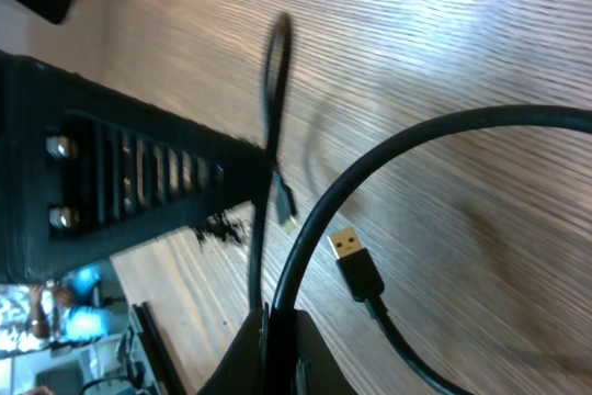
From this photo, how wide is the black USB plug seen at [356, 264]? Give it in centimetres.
1.1
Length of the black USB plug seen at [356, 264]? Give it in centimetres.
2.5
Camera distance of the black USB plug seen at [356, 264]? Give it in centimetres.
12.0
